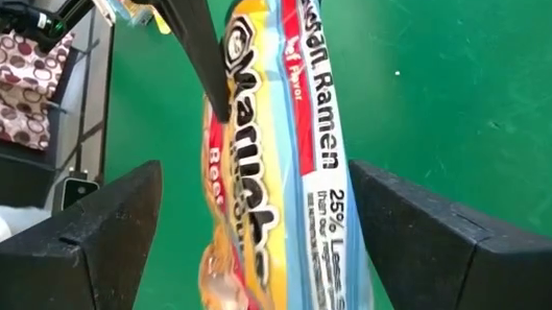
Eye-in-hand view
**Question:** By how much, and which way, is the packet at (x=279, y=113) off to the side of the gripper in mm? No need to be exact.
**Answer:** From here, 4 mm right.

